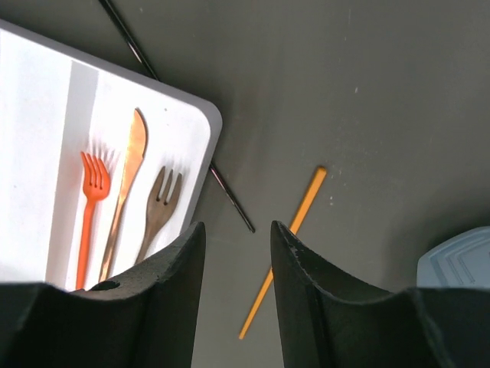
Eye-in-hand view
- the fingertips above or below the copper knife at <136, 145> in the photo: below
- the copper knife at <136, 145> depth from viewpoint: 24 centimeters
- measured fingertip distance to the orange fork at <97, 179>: 16 centimeters
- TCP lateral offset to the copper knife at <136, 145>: 8 centimeters to the left
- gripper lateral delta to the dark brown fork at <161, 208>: 7 centimeters to the left
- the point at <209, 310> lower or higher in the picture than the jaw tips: lower
